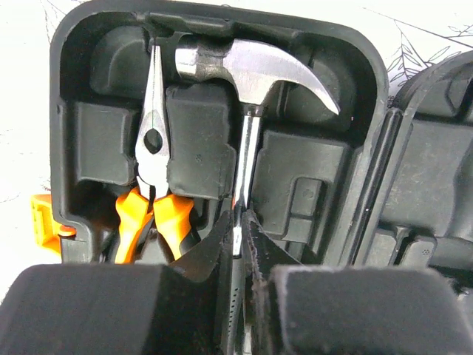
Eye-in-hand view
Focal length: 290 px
Operator: An arm moving in from the image's left side grabs the first object it reaches horizontally. Which is it, the hammer @ (253, 66) or the handle @ (171, 208)?
Robot: the handle
Operator: If a spotlight crossed the photo starting at the right edge, would it light the black tool case @ (365, 185) after or before lighting the centre?
Robot: before
Operator: If x-coordinates increased from the right edge toward the left edge, would the hammer @ (253, 66) have a higher x-coordinate than the handle @ (171, 208)?
Robot: no
